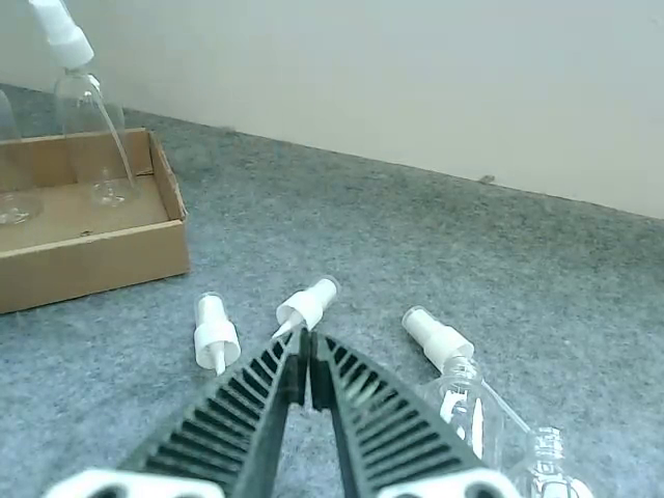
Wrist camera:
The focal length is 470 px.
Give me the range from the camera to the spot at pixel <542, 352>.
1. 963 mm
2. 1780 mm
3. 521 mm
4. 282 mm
4
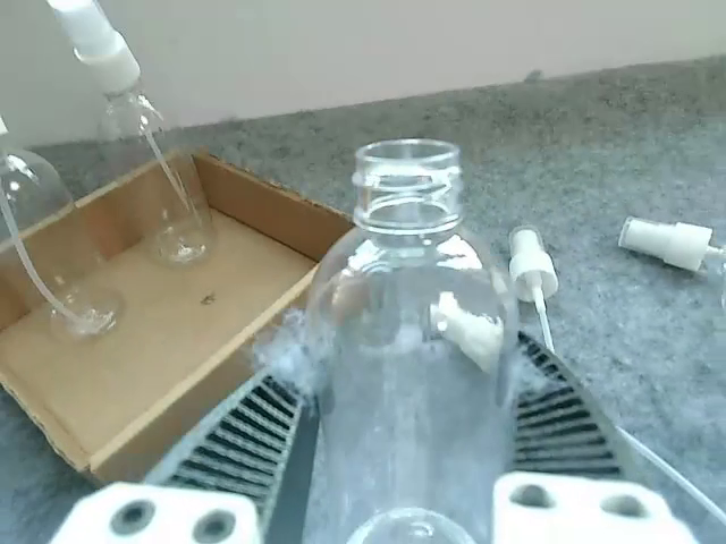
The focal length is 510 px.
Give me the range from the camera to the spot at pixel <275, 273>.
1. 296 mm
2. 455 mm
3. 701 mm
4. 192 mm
1
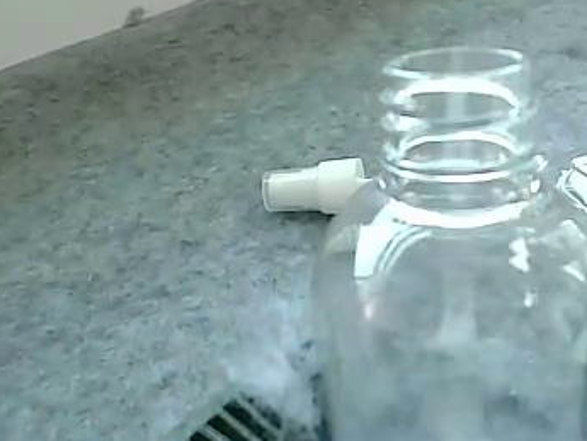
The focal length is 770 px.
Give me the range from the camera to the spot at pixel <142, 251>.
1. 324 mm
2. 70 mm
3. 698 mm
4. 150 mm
1
